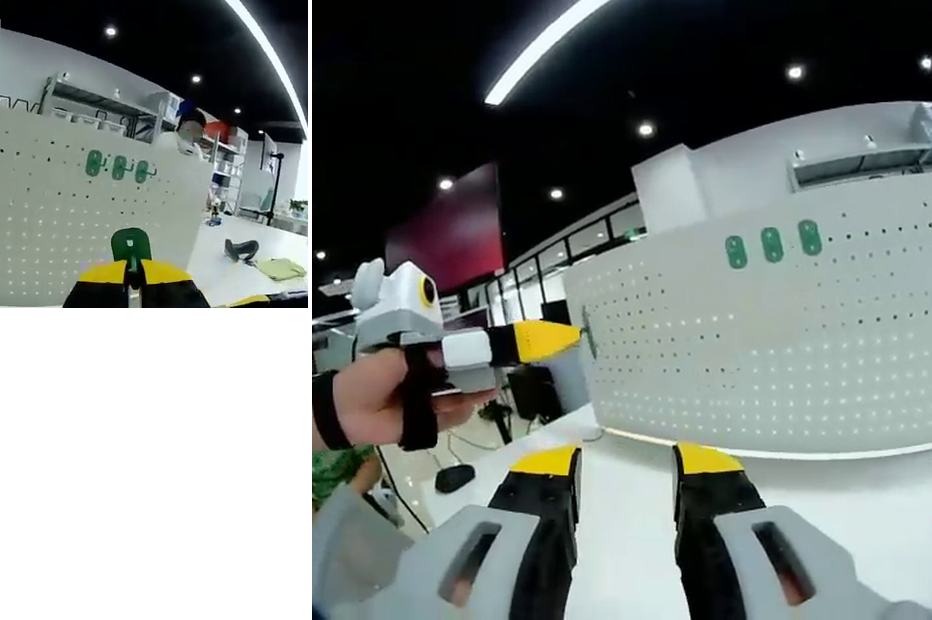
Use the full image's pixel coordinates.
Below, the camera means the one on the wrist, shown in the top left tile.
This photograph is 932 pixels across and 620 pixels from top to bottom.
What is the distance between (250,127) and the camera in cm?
530.0

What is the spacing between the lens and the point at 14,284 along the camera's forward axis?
241 millimetres

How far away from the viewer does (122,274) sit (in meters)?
0.083

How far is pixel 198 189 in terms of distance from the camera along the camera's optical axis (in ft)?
1.710

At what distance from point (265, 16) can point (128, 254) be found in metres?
2.783

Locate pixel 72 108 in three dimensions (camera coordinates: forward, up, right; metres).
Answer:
(2.615, 0.640, -1.105)

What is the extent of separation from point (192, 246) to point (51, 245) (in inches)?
15.49

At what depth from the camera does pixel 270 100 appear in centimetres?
380.7

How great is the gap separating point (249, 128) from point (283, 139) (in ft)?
3.542

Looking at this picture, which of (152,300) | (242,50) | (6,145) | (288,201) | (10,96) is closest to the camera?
(152,300)

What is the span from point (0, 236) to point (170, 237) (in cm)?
37.6

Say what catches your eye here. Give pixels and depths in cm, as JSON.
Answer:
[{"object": "green cloth", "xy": [282, 267], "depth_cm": 66.1}, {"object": "white perforated mounting plate", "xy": [0, 208], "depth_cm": 23.7}, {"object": "small green hook assembly", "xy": [130, 243], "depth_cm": 12.0}]

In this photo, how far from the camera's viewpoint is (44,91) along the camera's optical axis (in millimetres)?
2290

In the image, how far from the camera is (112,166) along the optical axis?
1.175 feet

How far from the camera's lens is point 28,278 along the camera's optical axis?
0.261 m

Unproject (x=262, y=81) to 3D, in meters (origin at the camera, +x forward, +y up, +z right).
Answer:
(3.248, 1.347, 2.035)

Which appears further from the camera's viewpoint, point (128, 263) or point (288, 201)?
point (288, 201)

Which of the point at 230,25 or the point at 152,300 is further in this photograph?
the point at 230,25
